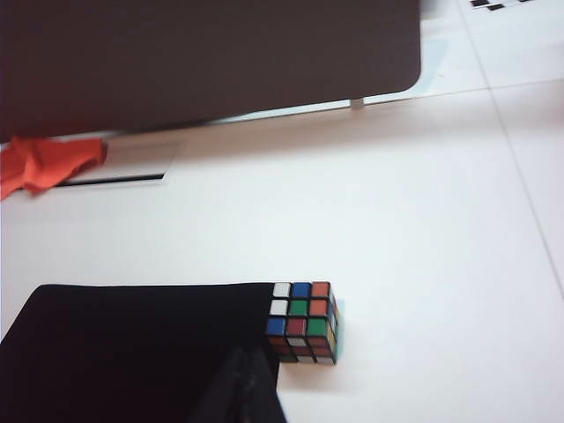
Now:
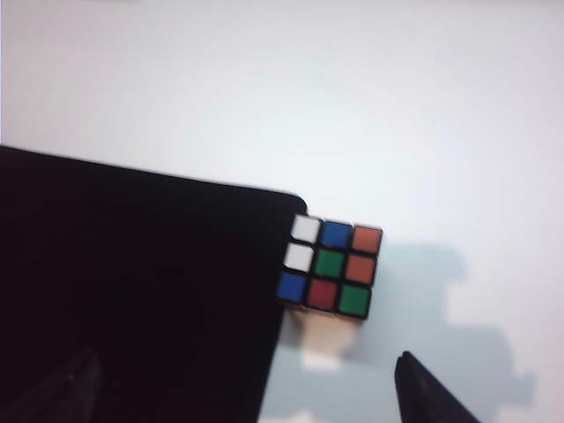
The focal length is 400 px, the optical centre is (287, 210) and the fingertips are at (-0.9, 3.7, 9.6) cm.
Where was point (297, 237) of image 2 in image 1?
[276, 295]
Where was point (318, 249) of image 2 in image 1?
[290, 301]
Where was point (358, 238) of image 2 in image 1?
[314, 289]
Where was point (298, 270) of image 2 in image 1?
[279, 315]
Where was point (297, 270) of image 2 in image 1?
[278, 315]
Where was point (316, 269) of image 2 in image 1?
[290, 312]
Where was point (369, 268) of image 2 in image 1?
[324, 306]
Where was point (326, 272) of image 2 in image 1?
[297, 313]
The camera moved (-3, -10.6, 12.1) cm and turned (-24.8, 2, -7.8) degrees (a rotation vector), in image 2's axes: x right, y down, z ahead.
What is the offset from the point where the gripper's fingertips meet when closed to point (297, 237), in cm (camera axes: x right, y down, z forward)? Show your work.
Same point in image 1: (276, 295)
Lens distortion: small
Without the rotation = (276, 295) rotated by (24.8, -2, 7.8) degrees = (262, 116)
Shift in y = 116 - 237 = -121 px
Pixels from centre = 116 - 210 = -94 px
Depth = (focal length * move down - pixels from centre * move ahead) / shift = (400 * (-10.6) - (-94) * 12.1) / (-121) = (-4240 - (-1137.4)) / (-121) = -3102.6 / (-121) = 25.6 cm
Right of the camera = (x - centre x) * depth / focal length = (297 - 287) * 25.6 / 400 = 0.6 cm
Down from the camera = (y - centre y) * depth / focal length = (237 - 210) * 25.6 / 400 = 1.7 cm
Offset = (right, down, depth) - fingertips = (0.6, 1.7, 25.6) - (-0.9, 3.7, 9.6) = (1.5, -2.0, 16.0) cm
Between the fingers? no
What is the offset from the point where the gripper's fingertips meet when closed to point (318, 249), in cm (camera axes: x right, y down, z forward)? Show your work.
Same point in image 1: (290, 301)
Lens distortion: small
Without the rotation = (290, 301) rotated by (24.8, -2, 7.8) degrees = (275, 124)
Shift in y = 124 - 249 = -125 px
Pixels from centre = 124 - 210 = -86 px
Depth = (focal length * move down - pixels from centre * move ahead) / shift = (400 * (-10.6) - (-86) * 12.1) / (-125) = (-4240 - (-1040.6)) / (-125) = -3199.4 / (-125) = 25.6 cm
Right of the camera = (x - centre x) * depth / focal length = (318 - 287) * 25.6 / 400 = 2.0 cm
Down from the camera = (y - centre y) * depth / focal length = (249 - 210) * 25.6 / 400 = 2.5 cm
Offset = (right, down, depth) - fingertips = (2.0, 2.5, 25.6) - (-0.9, 3.7, 9.6) = (2.9, -1.2, 16.0) cm
Between the fingers? no
